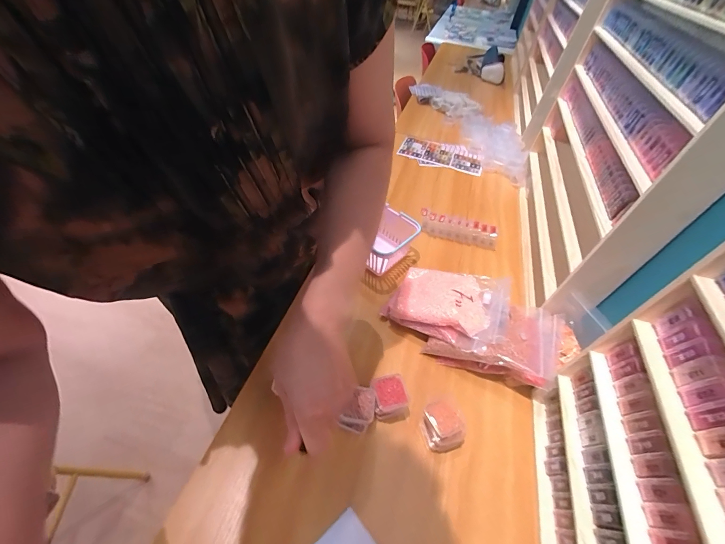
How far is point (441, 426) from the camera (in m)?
0.411
